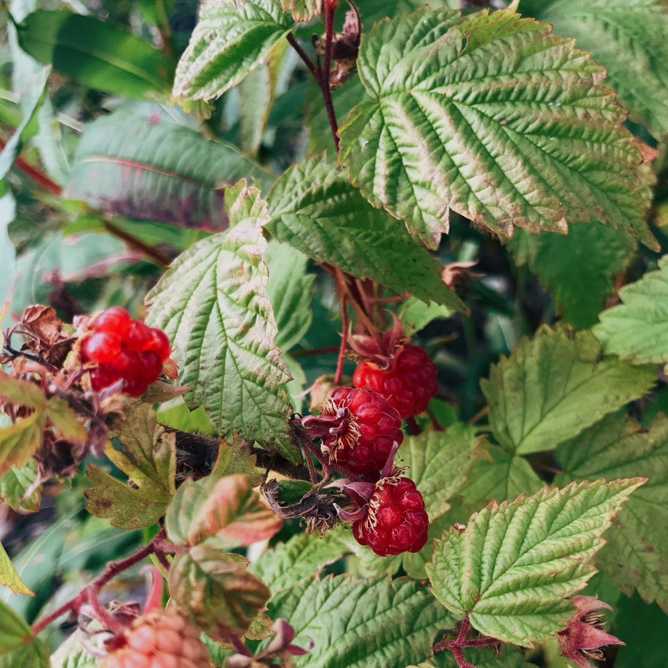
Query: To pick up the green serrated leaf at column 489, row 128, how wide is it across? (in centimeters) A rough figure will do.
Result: Best guess: 5 centimeters.
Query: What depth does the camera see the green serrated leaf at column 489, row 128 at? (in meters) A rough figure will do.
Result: About 0.18 meters from the camera.
